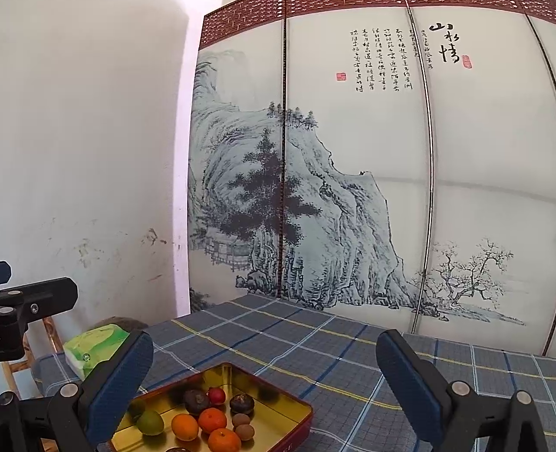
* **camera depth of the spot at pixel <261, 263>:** 39.0 in
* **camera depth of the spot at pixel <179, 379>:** 15.3 in
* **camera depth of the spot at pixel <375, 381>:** 16.3 in
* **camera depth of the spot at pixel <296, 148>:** 35.2 in
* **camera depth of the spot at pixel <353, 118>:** 31.3 in
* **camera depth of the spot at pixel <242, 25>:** 38.6 in
